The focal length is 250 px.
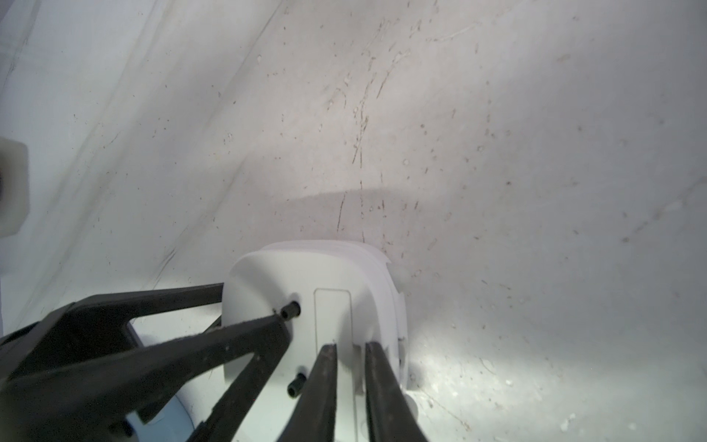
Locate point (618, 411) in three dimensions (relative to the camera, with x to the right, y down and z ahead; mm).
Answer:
(105, 71, 96)

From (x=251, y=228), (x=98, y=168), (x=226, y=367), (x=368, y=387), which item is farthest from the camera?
(x=98, y=168)

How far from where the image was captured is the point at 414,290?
0.128 meters

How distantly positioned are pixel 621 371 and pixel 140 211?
330mm

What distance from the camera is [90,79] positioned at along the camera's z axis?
267 millimetres

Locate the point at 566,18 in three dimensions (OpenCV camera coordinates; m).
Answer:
(0.091, -0.077, 0.103)

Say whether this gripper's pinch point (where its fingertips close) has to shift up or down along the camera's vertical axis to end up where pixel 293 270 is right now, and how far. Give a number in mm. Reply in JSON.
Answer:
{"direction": "up", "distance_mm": 28}

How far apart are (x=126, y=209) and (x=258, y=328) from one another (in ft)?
0.746

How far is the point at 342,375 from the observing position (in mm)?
101

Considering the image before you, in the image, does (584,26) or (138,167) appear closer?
(584,26)

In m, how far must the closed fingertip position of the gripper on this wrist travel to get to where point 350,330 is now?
0.009

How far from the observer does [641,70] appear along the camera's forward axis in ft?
0.307

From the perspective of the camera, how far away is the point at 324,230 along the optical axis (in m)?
0.148

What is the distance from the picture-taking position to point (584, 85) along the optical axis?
0.329 feet

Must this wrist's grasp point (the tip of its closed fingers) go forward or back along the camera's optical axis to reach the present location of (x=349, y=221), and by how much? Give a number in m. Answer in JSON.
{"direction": "forward", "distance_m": 0.047}

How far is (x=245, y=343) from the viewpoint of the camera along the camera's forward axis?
9.7 centimetres

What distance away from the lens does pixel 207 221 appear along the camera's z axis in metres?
0.190

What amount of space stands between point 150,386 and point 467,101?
0.519 feet

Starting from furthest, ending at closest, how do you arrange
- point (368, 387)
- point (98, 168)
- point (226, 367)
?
1. point (98, 168)
2. point (226, 367)
3. point (368, 387)

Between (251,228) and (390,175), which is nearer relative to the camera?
(390,175)

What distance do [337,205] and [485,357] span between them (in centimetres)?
10.2

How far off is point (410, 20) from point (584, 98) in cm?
8.6

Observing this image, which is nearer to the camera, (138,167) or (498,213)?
(498,213)

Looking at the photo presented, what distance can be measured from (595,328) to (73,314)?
8.72 inches

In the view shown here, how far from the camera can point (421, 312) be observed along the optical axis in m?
0.126

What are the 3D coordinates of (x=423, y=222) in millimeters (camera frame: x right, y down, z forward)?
(38, 3, 126)

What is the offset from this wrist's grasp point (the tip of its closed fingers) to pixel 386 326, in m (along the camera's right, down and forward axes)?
(0.014, -0.010, 0.002)
